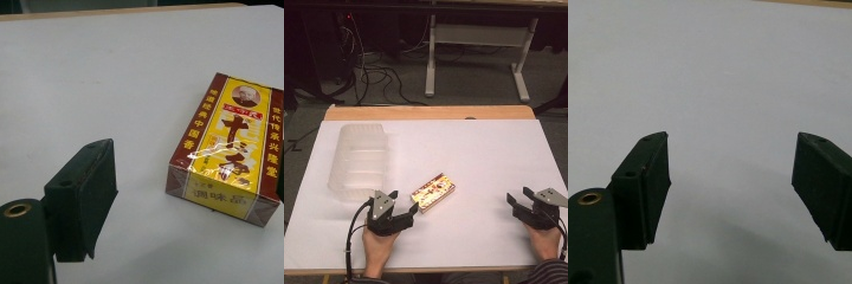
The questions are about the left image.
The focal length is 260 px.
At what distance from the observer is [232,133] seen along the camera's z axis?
154 millimetres

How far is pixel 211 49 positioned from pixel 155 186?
0.748ft

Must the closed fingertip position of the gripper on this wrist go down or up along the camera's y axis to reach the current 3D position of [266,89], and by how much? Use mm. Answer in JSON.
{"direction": "up", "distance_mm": 50}

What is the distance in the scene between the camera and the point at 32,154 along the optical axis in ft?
0.553

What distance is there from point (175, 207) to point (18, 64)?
20.7 centimetres

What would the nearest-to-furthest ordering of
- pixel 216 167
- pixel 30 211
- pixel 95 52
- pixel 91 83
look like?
pixel 30 211
pixel 216 167
pixel 91 83
pixel 95 52

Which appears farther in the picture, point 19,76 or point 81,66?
point 81,66

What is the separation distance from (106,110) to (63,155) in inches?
2.17

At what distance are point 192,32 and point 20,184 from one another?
302mm

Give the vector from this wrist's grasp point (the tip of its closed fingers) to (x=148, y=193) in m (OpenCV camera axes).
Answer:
(-0.019, 0.022, 0.037)

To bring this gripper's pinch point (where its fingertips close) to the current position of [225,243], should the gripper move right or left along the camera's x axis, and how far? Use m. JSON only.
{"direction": "right", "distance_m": 0.020}

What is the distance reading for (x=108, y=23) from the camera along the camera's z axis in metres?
0.359

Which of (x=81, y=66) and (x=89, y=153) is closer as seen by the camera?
(x=89, y=153)

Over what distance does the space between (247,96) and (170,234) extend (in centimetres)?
12.0

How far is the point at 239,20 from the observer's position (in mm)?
413

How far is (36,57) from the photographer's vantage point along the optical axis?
267 millimetres

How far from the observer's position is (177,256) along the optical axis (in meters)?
0.122

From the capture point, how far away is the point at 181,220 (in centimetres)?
13.5

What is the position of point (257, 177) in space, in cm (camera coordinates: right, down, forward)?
(6.0, 1.8, 12.8)

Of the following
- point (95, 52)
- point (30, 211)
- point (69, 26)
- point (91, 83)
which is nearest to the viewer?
point (30, 211)

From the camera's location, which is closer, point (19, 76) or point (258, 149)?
point (258, 149)

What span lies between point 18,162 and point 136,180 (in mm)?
72

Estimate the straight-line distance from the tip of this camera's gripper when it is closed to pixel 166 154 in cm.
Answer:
6.1

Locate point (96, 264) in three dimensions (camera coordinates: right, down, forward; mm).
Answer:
(-20, 55, 119)

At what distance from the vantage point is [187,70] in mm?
265

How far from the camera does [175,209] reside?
141mm

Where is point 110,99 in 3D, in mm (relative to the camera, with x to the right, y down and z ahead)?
(-25, -35, 217)
